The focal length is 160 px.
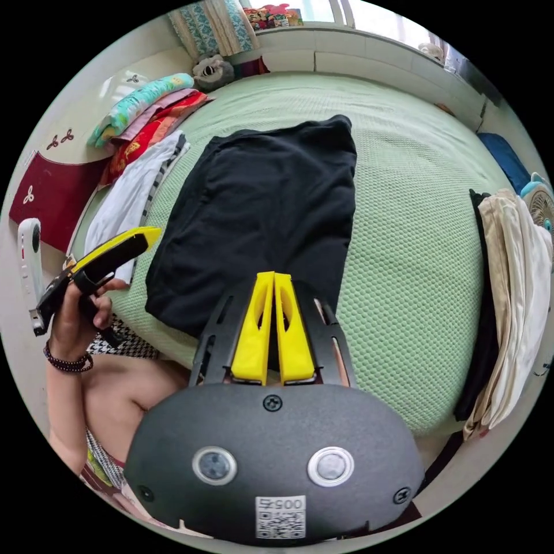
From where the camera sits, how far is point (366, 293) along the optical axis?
171 millimetres

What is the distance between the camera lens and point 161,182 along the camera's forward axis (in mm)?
281

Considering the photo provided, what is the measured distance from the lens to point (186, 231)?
22.9cm

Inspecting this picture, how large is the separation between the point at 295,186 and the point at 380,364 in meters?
0.253

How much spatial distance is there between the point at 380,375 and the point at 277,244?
0.203 meters

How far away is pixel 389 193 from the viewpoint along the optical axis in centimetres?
19.1

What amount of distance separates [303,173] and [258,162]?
0.275ft

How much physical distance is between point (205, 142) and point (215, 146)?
0.082 m

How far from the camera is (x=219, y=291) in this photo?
0.651 ft

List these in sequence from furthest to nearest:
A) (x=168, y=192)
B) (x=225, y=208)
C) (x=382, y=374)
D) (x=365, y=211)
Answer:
(x=168, y=192) → (x=225, y=208) → (x=365, y=211) → (x=382, y=374)

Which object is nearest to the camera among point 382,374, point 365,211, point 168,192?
point 382,374

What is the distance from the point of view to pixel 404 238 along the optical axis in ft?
0.567

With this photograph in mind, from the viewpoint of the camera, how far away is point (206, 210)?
23.3 cm

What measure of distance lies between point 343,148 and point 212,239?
0.249 metres

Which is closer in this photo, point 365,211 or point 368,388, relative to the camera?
point 368,388

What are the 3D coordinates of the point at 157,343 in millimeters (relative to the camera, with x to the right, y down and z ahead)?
(-209, 108, 220)

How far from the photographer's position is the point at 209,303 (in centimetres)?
19.5

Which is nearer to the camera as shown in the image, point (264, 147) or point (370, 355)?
point (370, 355)

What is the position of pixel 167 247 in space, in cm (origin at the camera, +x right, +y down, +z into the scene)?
(-18.1, -5.4, 22.3)

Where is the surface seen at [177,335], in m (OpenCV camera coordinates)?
(-0.152, 0.082, 0.208)

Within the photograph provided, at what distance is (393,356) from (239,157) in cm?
37.8

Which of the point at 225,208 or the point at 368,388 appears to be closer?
the point at 368,388

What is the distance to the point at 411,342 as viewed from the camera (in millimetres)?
144
